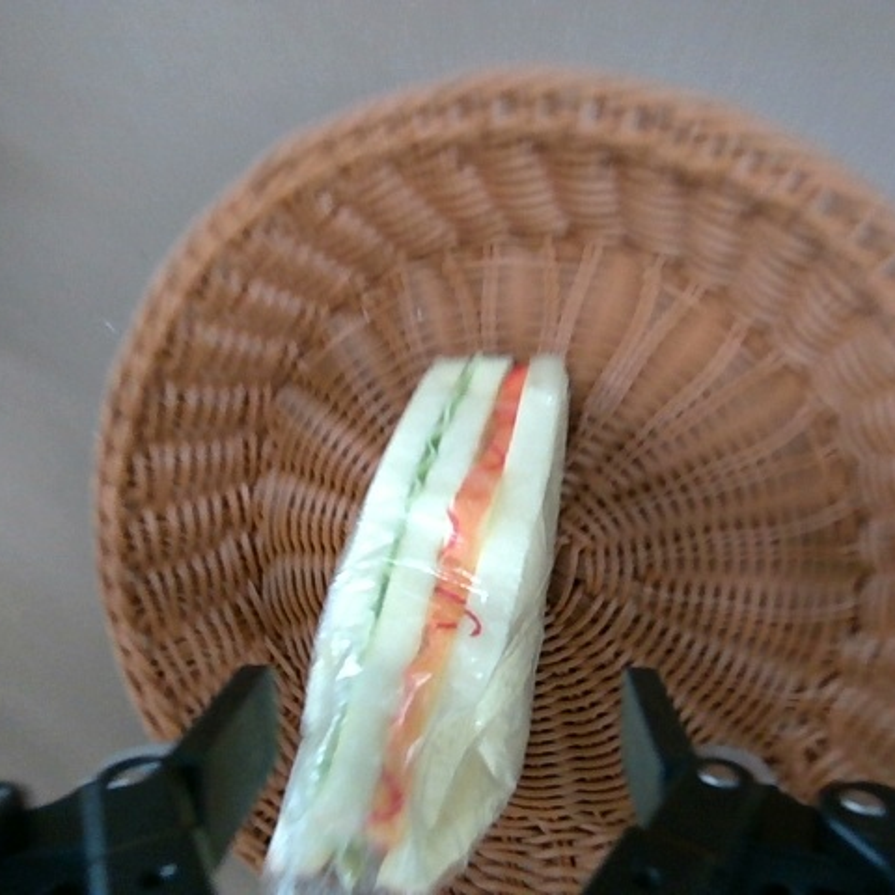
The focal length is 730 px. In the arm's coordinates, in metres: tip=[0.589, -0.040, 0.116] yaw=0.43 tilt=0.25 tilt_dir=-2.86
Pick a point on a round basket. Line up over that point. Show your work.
Round basket: at (810, 513)
Spot straight below the gripper: (466, 669)
Gap right in the picture ≈ 0.090 m
Gap up in the picture ≈ 0.024 m
Picture right, in the arm's axes = (cos(yaw), sin(yaw)) = (cos(0.43), sin(0.43)) = (0.909, 0.417)
Picture up, in the arm's axes = (-sin(yaw), cos(yaw)) = (-0.417, 0.909)
Move = gap right · picture right + gap up · picture up = 0.090 · (0.909, 0.417) + 0.024 · (-0.417, 0.909) = (0.072, 0.059) m
Target = tip + move = (0.589, -0.040) + (0.072, 0.059) = (0.661, 0.019) m
Length of the move = √(0.072² + 0.059²) = 0.093 m
Lined up before the move (within 0.02 m)? 0.093 ≥ 0.02, so no
